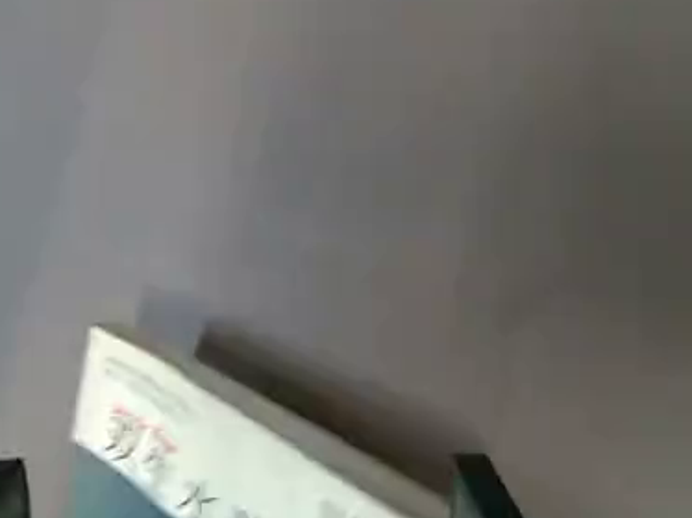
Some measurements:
nearer of the dark book seen at (x=245, y=505) and the point at (x=36, y=245): dark book seen at (x=245, y=505)
distance from the dark book seen at (x=245, y=505) to the point at (x=567, y=400) (cm): 10.5
camera range to the point at (x=19, y=19) (cm): 39.1
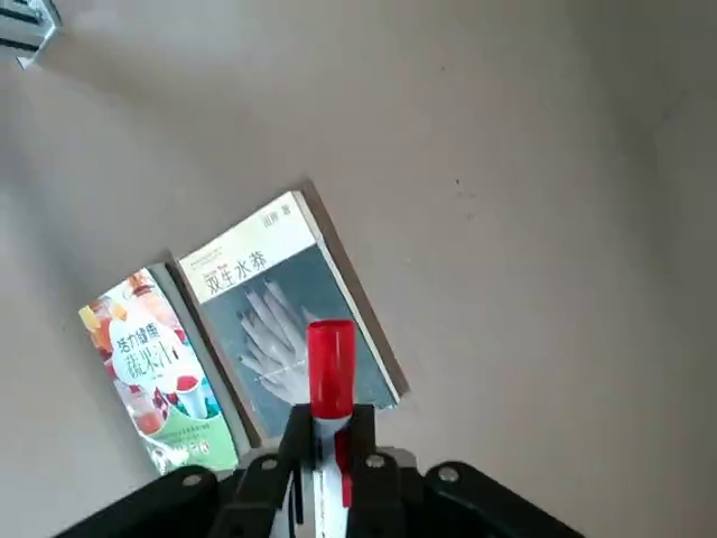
nearer of the dark book seen at (x=290, y=314) and the point at (x=633, y=328): point at (x=633, y=328)
distance from the point at (x=8, y=263) to the point at (x=170, y=463) (cm): 36.9
camera range to the point at (x=170, y=261) (cm): 47.5
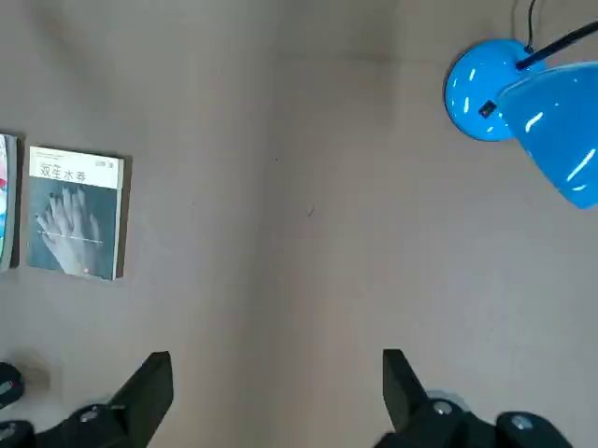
nearer of the point at (x=382, y=76) and the point at (x=434, y=420): point at (x=434, y=420)
distance from the dark book seen at (x=75, y=212) to the point at (x=580, y=43) (cm): 81.0
camera range to the dark book seen at (x=75, y=212) (cm): 61.2
